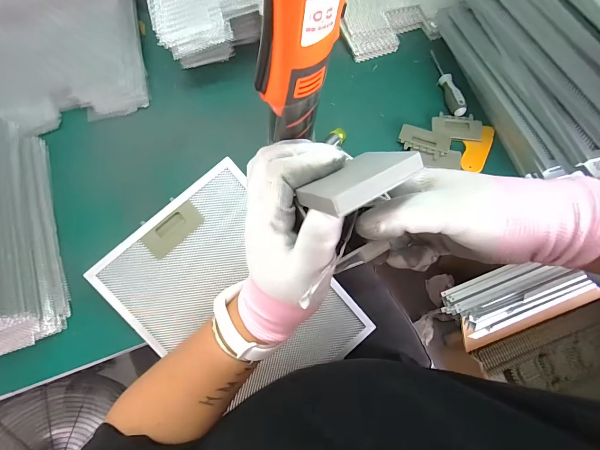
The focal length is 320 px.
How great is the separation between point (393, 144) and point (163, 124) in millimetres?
456

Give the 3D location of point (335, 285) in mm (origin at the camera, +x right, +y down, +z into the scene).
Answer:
(53, 91, 480)

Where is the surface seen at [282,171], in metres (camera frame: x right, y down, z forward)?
(-0.011, -0.033, 0.197)

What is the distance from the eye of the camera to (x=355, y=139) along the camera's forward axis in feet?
1.849

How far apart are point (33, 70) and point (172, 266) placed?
460mm

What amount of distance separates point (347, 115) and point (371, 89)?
0.275ft

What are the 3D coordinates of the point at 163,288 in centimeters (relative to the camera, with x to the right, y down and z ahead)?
(-19.5, 9.1, 45.6)

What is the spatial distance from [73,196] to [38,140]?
0.112 metres

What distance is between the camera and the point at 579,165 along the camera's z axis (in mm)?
401

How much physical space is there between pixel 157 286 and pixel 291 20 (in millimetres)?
406

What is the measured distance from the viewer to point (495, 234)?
0.592 ft

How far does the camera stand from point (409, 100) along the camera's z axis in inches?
23.61

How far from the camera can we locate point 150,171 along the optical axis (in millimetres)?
678

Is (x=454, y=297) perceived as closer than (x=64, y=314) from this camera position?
No

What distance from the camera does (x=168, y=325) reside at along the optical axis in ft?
1.493

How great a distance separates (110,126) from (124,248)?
0.309m

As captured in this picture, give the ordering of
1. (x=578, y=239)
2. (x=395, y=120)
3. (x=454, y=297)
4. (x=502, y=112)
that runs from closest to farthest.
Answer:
(x=578, y=239) → (x=502, y=112) → (x=395, y=120) → (x=454, y=297)

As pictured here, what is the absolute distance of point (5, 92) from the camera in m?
0.552

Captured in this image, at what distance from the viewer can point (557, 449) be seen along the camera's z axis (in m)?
0.190

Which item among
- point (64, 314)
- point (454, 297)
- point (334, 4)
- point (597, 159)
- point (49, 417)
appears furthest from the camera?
point (49, 417)

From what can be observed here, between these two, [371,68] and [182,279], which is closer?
[182,279]

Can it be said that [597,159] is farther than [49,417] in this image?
No

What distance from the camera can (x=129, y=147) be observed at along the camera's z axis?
0.648 metres
